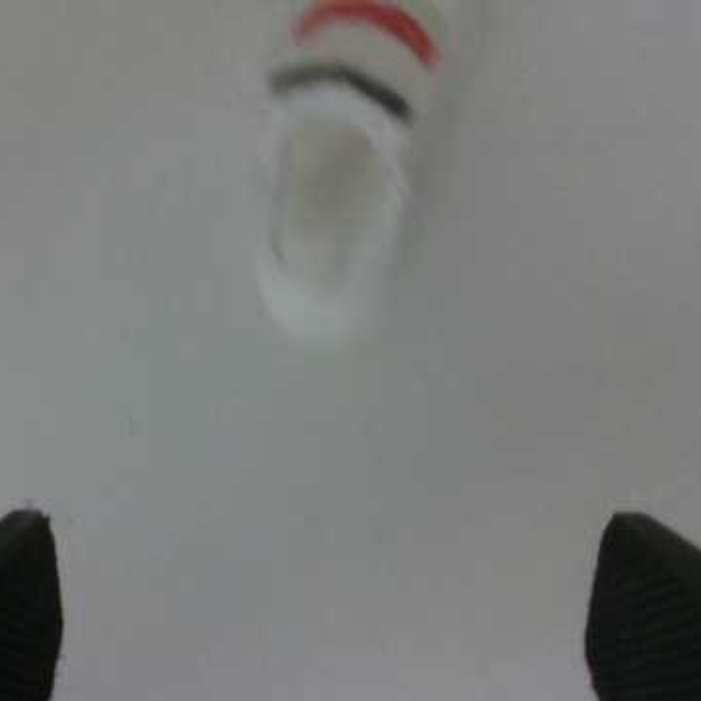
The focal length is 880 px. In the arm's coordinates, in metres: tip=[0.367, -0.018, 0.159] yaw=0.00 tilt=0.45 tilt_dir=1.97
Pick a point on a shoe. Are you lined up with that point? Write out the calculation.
Shoe: pixel (343, 191)
Going straight down, the gripper lands at: (384, 490)
Offset right in the picture ≈ -0.012 m
Offset up in the picture ≈ 0.095 m
Picture right, in the arm's axes = (cos(yaw), sin(yaw)) = (cos(0.00), sin(0.00)) = (1.000, 0.000)
Picture up, in the arm's axes = (-sin(yaw), cos(yaw)) = (0.000, 1.000)
Move = offset right × picture right + offset up × picture up = -0.012 × (1.000, 0.000) + 0.095 × (0.000, 1.000) = (-0.012, 0.095) m
Goal = tip + move = (0.367, -0.018) + (-0.012, 0.095) = (0.355, 0.077) m
Distance to move = √((-0.012)² + 0.095²) = 0.096 m
Lined up (within 0.02 m)? 0.096 ≥ 0.02, so no
